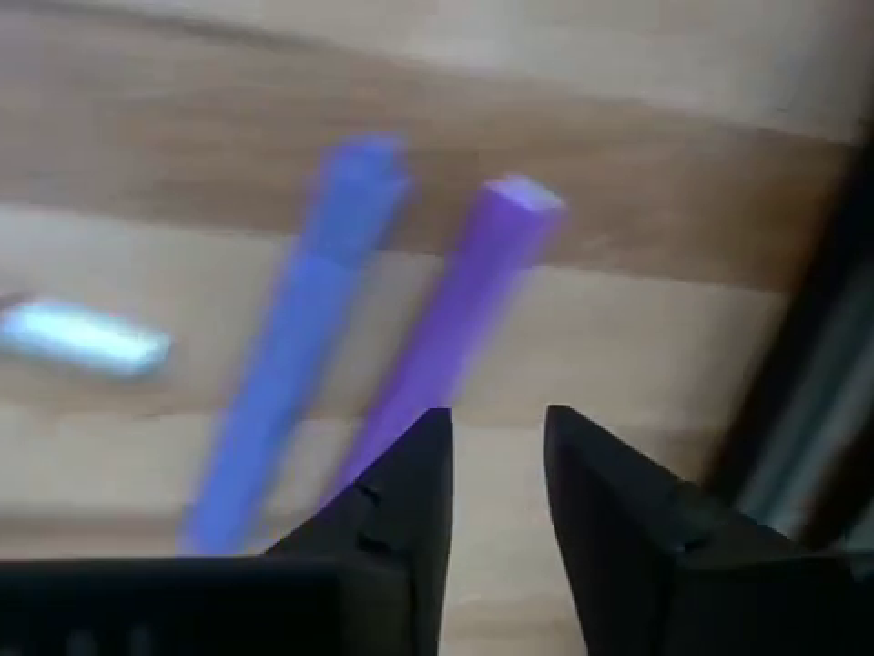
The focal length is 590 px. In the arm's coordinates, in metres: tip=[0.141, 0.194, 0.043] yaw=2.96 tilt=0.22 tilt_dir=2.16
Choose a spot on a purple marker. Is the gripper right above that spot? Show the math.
Purple marker: at (516, 217)
Going straight down, the gripper lands at: (458, 299)
Gap right in the image ≈ 0.015 m
Gap up in the image ≈ 0.021 m
Image right, in the arm's axes = (cos(yaw), sin(yaw)) = (cos(2.96), sin(2.96)) = (-0.984, 0.181)
Image up, in the arm's axes = (-sin(yaw), cos(yaw)) = (-0.181, -0.984)
Move = gap right × image right + gap up × image up = 0.015 × (-0.984, 0.181) + 0.021 × (-0.181, -0.984) = (-0.019, -0.018) m
New position = tip + move = (0.141, 0.194) + (-0.019, -0.018) = (0.122, 0.176) m
Length of the move = √((-0.019)² + (-0.018)²) = 0.026 m
Lined up (within 0.02 m)? 0.026 ≥ 0.02, so no
